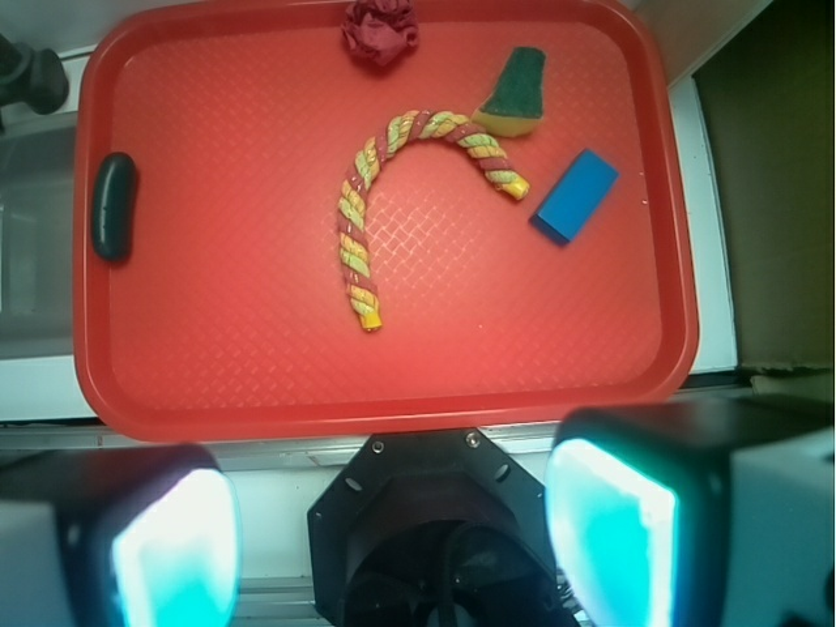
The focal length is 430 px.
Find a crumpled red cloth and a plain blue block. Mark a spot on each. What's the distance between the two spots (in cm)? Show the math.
Crumpled red cloth: pixel (379, 33), depth ≈ 26.8 cm
Plain blue block: pixel (575, 196), depth ≈ 28.1 cm
Offset in the image plane ≈ 16.5 cm
Depth offset = 28.1 − 26.8 = 1.3 cm
Distance = √(offset in the image plane² + depth offset²) = √(16.5² + 1.3²) = 16.6 cm
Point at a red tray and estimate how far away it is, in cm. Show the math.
Position in the image: (392, 405)
Opposite edges: (75, 227), (680, 199)
Span in pixels = √((680 − 75)² + (227 − 199)²) = 606 px
Actual span ≈ 40.9 cm
Depth = focal length × actual span ÷ span in pixels = 430 × 40.9 ÷ 606 = 29.0 cm
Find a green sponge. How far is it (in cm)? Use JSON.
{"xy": [514, 93], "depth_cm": 27.1}
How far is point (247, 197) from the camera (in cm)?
28.9
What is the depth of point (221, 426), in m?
0.27
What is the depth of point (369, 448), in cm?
26.9
